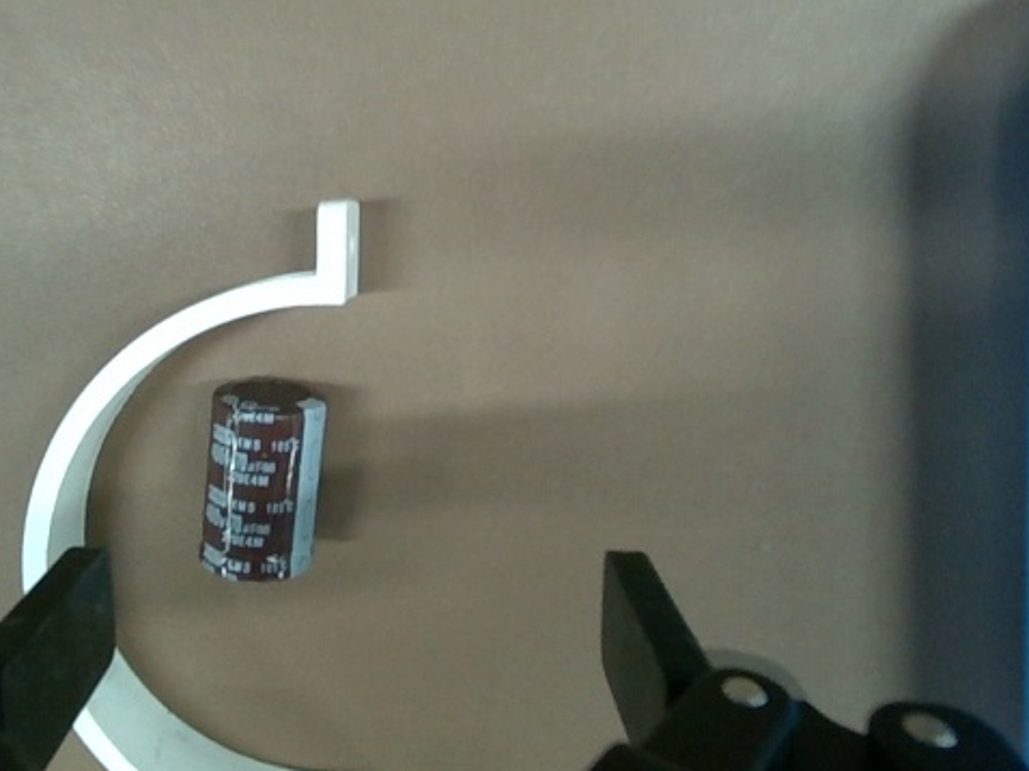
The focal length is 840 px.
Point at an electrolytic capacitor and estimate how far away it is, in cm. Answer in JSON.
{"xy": [263, 481], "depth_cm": 20.7}
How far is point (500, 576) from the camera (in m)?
0.24
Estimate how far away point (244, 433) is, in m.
0.20
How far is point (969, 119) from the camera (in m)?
0.22
